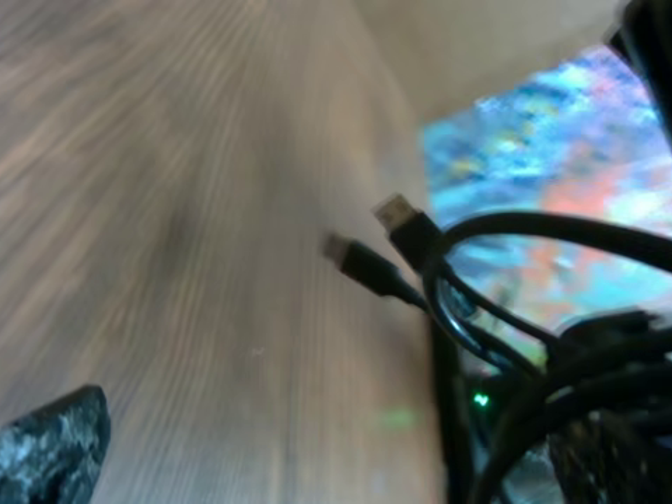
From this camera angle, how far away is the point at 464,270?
111.9 centimetres

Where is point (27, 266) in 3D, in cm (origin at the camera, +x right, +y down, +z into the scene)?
(-9.1, 0.4, 13.3)

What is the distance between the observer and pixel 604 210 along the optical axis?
0.969 metres

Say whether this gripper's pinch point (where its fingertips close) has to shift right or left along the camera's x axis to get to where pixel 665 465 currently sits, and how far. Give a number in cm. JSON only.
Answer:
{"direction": "right", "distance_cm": 4.9}

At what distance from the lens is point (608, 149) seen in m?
0.860

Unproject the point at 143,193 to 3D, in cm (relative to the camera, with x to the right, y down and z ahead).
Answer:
(-7.8, -2.3, 18.3)

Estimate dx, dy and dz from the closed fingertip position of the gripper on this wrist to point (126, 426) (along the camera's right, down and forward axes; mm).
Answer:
(-65, 21, 48)

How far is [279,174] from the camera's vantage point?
0.287 m

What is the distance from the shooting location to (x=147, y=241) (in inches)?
6.93

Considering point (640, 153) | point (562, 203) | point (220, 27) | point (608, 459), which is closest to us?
point (608, 459)

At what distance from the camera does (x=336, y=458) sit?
23.6 cm

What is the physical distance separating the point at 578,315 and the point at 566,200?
0.433 meters

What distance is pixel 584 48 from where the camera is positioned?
0.711 metres

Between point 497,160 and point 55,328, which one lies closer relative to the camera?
point 55,328

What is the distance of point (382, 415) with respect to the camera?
29.7 centimetres

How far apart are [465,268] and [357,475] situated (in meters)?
0.924

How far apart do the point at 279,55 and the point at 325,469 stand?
0.292m

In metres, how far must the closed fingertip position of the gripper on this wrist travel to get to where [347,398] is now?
0.179

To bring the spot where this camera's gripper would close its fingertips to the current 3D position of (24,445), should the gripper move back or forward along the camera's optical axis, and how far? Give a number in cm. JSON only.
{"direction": "back", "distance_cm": 2.5}

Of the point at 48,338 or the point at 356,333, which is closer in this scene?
the point at 48,338

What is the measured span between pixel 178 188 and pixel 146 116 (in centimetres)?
3.4

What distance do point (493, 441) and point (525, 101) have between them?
64.1cm

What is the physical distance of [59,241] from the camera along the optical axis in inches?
5.69

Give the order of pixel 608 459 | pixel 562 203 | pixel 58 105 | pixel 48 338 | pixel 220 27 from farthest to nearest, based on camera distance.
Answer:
pixel 562 203 → pixel 220 27 → pixel 58 105 → pixel 48 338 → pixel 608 459

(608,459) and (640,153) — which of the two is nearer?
(608,459)

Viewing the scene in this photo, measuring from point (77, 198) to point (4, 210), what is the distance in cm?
2.5

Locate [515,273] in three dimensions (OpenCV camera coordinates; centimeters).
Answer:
(44.4, 5.4, 112.2)
